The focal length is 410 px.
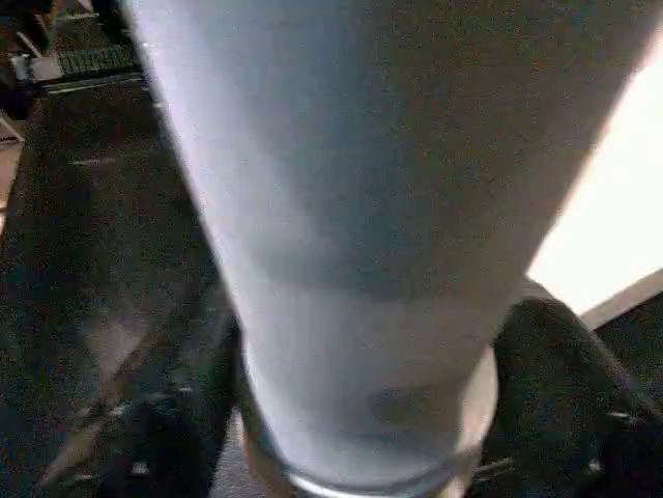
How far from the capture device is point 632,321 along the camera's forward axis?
14.2 cm

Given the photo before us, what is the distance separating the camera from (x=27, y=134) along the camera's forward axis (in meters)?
0.212

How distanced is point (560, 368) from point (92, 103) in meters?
0.256

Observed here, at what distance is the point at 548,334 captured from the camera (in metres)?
0.072

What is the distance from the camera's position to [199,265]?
6.24 inches

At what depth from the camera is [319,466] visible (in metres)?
0.075

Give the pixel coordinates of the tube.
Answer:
(352,208)

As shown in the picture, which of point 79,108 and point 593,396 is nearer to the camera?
point 593,396

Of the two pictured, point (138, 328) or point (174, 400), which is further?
point (138, 328)

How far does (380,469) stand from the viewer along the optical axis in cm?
7.5

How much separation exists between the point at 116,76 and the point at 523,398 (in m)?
0.269

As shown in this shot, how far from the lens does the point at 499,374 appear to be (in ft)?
0.264

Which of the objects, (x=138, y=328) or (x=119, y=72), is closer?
(x=138, y=328)

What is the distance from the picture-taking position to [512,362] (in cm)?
7.7

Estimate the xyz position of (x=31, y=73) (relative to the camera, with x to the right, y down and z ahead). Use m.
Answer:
(-0.177, -0.108, 0.242)

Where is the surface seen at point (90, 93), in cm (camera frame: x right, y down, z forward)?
(-13.7, -9.2, 23.3)

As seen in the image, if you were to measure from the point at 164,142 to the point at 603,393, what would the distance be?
20.6 centimetres

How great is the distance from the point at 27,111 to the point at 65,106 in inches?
0.82
